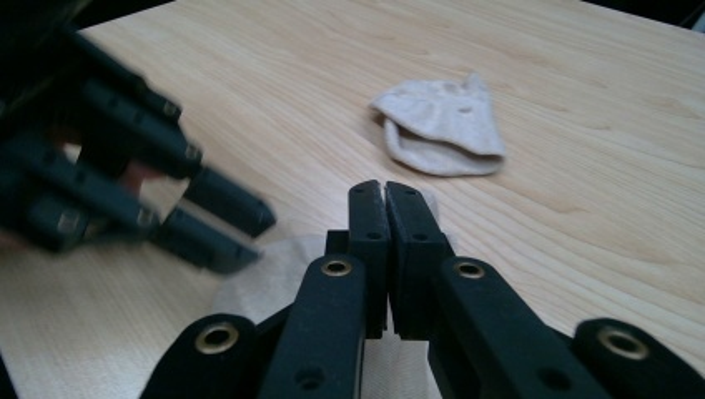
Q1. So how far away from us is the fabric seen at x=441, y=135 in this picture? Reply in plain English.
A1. From the viewpoint of this photo, the fabric seen at x=441, y=135 is 234mm away.

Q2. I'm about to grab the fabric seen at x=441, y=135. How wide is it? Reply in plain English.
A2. The true width of the fabric seen at x=441, y=135 is 75mm.

